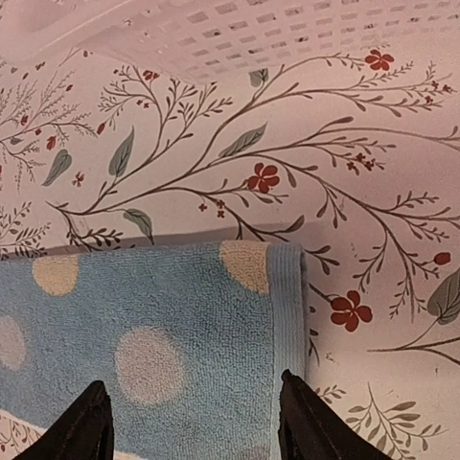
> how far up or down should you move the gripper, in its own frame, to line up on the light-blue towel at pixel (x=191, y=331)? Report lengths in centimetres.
2.4 centimetres down
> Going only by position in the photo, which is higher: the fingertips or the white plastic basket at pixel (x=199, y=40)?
The white plastic basket at pixel (x=199, y=40)
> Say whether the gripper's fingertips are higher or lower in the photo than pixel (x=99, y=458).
Higher
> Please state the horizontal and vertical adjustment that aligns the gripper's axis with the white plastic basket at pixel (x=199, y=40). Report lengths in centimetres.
0.2 centimetres to the right / 10.5 centimetres up
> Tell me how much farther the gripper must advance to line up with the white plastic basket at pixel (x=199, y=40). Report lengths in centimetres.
7.4 centimetres
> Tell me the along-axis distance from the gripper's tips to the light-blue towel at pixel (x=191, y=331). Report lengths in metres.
0.056 metres
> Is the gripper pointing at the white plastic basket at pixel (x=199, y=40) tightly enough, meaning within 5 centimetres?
No
